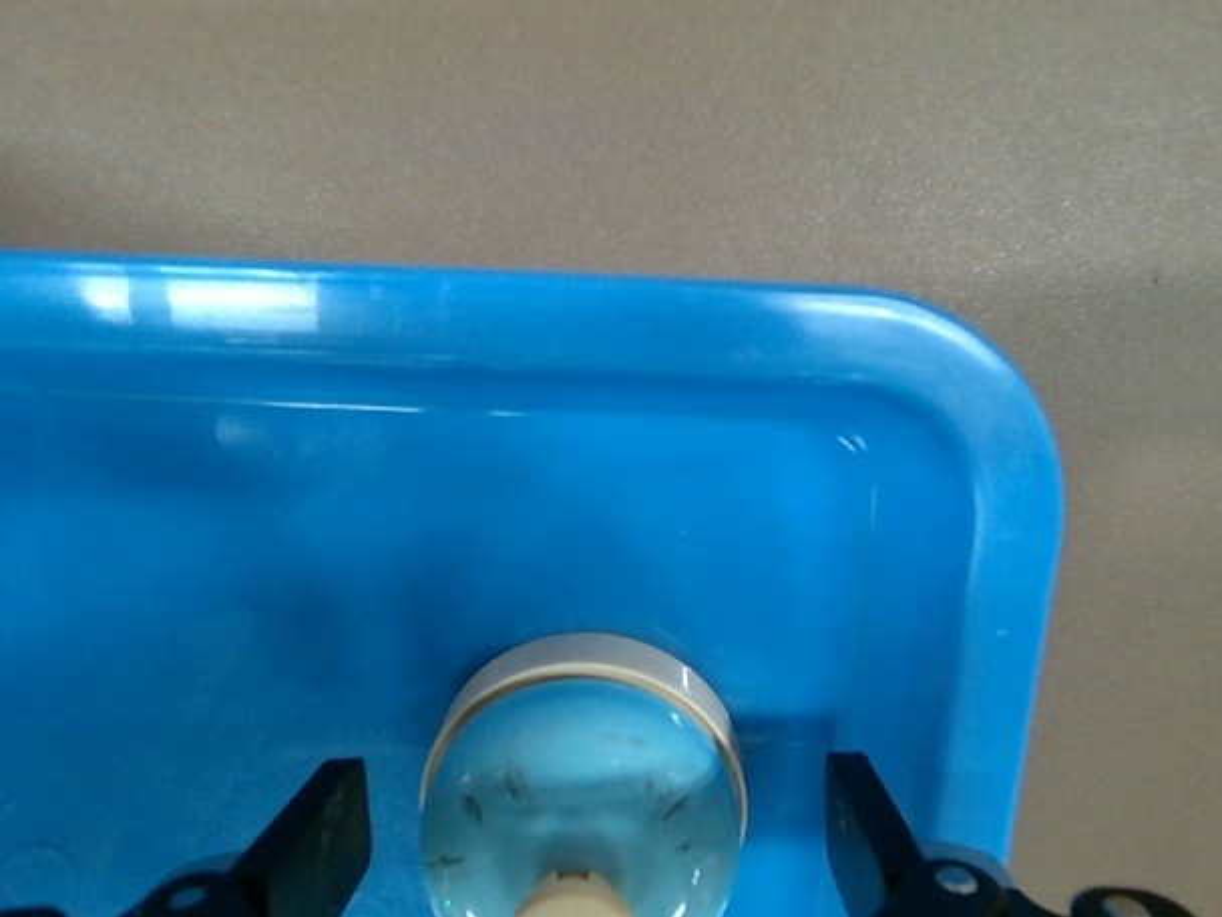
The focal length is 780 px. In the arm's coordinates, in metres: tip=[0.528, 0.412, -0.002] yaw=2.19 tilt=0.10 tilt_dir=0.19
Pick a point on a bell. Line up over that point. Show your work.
Bell: at (585, 795)
Where the gripper would land: (596, 768)
Gap right in the picture ≈ 0.002 m
Gap up in the picture ≈ 0.017 m (as if seen from straight overhead; perspective puts the point's pixel below the landing spot)
Picture right, in the arm's axes = (cos(yaw), sin(yaw)) = (cos(2.19), sin(2.19)) = (-0.580, 0.814)
Picture up, in the arm's axes = (-sin(yaw), cos(yaw)) = (-0.814, -0.580)
Move = gap right × picture right + gap up × picture up = 0.002 × (-0.580, 0.814) + 0.017 × (-0.814, -0.580) = (-0.015, -0.008) m
Goal = tip + move = (0.528, 0.412) + (-0.015, -0.008) = (0.513, 0.404) m
Length of the move = √((-0.015)² + (-0.008)²) = 0.017 m
Lined up before moving (within 0.02 m)? 0.017 < 0.02, so yes
